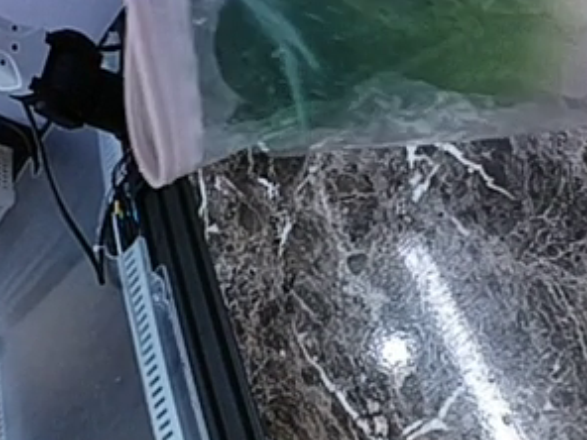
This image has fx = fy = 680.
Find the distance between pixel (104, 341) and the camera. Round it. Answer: Somewhere near 67 cm.
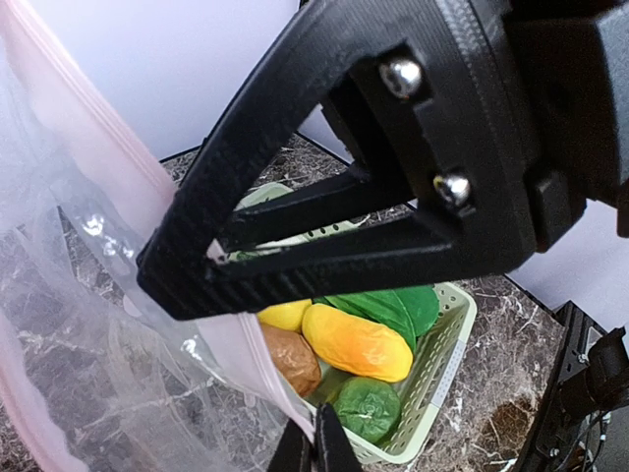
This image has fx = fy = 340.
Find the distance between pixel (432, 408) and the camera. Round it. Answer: Somewhere near 25 cm.
